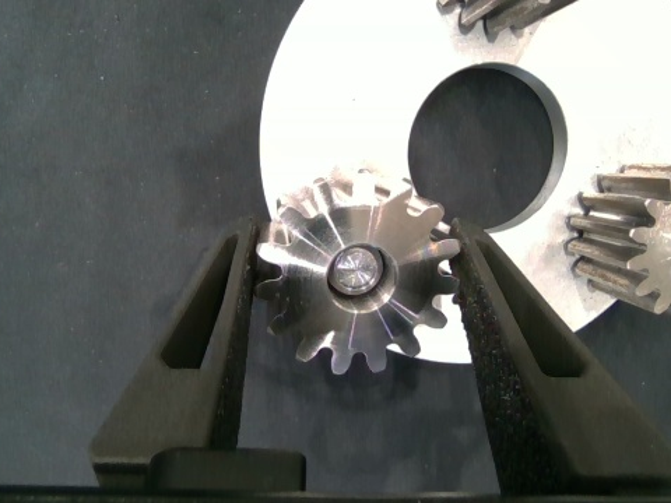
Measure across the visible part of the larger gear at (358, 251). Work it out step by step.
Actual size ≈ 4.4 cm
Edge pixels: (355, 354), (361, 171)
Apparent size = √((361 − 355)² + (354 − 171)²) = 183 px
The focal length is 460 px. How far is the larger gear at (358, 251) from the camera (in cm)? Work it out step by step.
Depth = focal length × actual size / apparent size = 460 × 4.4 / 183 = 11.1 cm
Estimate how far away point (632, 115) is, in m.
0.133
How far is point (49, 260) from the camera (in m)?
0.129
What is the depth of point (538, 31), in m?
0.124
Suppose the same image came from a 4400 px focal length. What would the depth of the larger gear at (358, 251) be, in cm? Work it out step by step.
Depth = focal length × actual size / apparent size = 4400 × 4.4 / 183 = 105.8 cm
